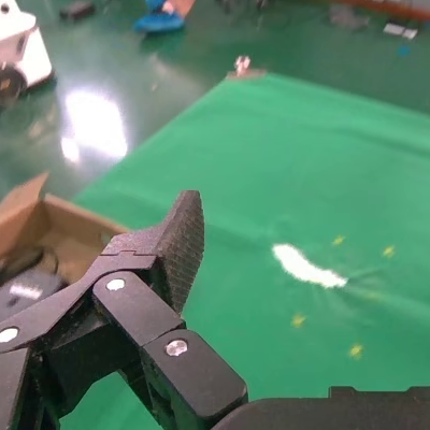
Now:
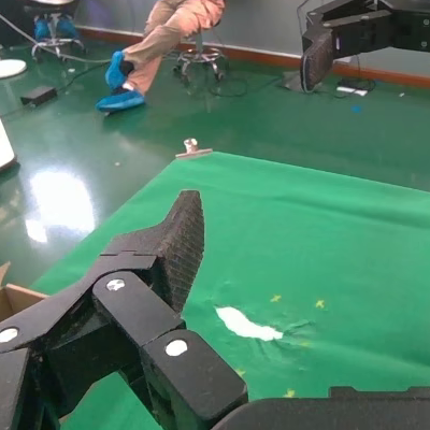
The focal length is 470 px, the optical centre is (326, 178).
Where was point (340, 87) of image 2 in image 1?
[387, 26]
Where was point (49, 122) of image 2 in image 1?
[87, 38]
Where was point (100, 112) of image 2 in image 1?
[138, 33]
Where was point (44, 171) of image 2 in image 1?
[80, 89]
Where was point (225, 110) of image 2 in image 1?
[266, 41]
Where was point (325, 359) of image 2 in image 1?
[394, 314]
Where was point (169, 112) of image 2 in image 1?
[208, 38]
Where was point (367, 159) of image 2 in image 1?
[411, 105]
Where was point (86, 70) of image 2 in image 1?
out of view
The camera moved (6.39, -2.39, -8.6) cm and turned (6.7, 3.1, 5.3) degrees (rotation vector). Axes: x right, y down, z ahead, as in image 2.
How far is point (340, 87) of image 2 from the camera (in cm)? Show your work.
Match in image 1: (387, 26)
Lens distortion: small
Without the rotation = (387, 26) rotated by (-6.7, -3.1, -5.3) degrees = (349, 82)
Parallax in x = 349 - 340 = 9 px, too small to triangulate
Estimated depth ~ 344.8 cm
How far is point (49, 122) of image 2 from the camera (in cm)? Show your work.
Match in image 1: (87, 38)
Lens distortion: small
Without the rotation = (87, 38) rotated by (-6.7, -3.1, -5.3) degrees = (51, 116)
Parallax in y = 116 - 122 = -6 px, too small to triangulate
Estimated depth ~ 291.3 cm
